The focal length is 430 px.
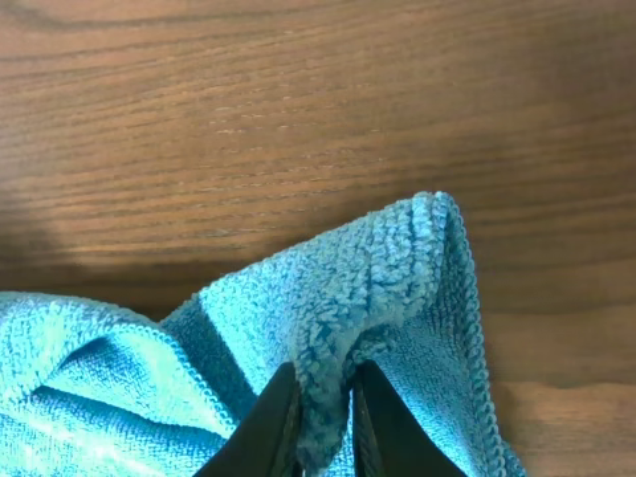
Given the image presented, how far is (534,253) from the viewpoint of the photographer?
163mm

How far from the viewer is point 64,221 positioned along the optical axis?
21.2cm

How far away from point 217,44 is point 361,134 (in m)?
0.090

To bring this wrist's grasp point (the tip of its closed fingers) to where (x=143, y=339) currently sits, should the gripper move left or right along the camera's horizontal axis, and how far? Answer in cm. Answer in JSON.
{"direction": "left", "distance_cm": 6.3}

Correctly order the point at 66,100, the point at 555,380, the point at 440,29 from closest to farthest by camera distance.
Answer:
the point at 555,380 → the point at 440,29 → the point at 66,100

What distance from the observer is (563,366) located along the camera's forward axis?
153 millimetres

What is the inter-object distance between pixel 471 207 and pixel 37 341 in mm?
173

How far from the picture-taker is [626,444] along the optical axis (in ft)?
0.474

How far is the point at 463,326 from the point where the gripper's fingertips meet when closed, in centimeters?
5.7

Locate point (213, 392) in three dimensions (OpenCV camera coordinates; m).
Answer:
(-0.036, 0.054, 0.150)

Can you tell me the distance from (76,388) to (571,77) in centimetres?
23.2

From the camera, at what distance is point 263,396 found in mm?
77

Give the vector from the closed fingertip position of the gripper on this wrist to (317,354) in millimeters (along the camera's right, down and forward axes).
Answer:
(-1, -11, -7)

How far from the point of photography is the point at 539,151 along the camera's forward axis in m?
0.170

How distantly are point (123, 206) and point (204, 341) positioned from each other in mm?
90

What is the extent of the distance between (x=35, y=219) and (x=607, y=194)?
0.849 feet

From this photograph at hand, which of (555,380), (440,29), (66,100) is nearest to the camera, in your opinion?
(555,380)

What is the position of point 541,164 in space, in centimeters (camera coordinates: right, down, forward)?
(8.9, -2.9, 16.9)

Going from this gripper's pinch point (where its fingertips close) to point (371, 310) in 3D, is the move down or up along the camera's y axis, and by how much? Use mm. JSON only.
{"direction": "up", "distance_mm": 18}

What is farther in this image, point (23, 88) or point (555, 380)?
point (23, 88)

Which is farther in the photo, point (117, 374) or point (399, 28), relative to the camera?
point (399, 28)

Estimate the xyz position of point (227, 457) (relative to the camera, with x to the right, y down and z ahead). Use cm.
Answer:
(-1.3, 3.0, 6.0)

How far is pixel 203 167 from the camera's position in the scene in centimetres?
20.2

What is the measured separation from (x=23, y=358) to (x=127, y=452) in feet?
0.172

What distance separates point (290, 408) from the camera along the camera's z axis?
0.252 feet

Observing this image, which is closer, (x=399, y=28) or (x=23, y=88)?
(x=399, y=28)

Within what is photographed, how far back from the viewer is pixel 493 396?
156 mm
